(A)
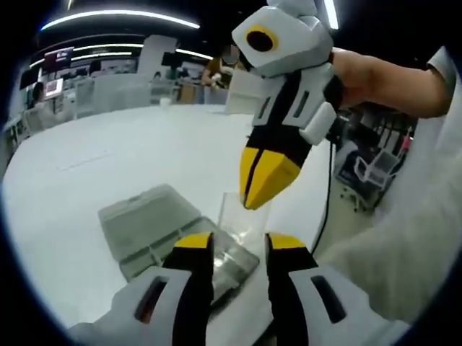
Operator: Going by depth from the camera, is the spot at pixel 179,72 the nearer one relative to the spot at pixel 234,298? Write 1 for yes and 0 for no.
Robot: 0
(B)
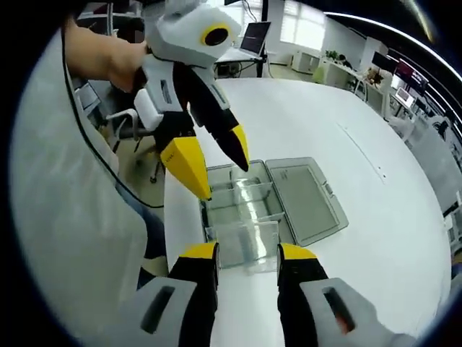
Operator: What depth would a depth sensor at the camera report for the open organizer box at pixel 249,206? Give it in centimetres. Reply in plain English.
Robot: It's 26.8 cm away.
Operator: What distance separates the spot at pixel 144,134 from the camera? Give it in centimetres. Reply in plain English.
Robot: The depth is 86.6 cm.
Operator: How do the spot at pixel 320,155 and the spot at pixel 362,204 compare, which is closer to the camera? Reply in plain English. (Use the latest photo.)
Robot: The spot at pixel 362,204 is nearer the lens.
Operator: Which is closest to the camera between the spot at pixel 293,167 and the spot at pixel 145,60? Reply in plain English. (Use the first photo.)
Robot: Pretty sure it's the spot at pixel 293,167.
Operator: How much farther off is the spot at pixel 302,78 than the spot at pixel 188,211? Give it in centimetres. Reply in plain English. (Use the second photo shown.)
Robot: Close to 298.8 cm.
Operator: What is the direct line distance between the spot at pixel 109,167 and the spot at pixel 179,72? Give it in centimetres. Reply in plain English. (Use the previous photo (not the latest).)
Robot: Around 452.3 cm, point to point.
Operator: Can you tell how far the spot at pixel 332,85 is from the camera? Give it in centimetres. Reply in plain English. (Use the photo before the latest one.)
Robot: About 8.5 cm from the camera.
